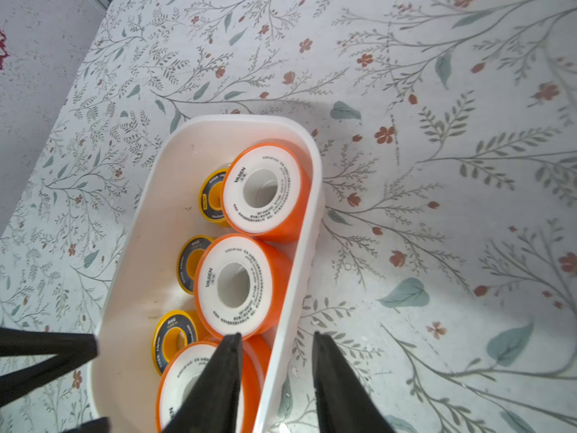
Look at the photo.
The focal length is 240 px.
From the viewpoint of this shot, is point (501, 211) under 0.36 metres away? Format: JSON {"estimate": true}
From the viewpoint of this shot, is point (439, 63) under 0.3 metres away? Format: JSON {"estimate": true}
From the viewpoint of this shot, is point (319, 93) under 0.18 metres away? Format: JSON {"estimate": false}
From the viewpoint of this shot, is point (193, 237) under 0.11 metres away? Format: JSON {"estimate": false}
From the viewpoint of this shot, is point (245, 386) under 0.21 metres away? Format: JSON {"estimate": true}
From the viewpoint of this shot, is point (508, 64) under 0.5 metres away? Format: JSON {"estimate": true}
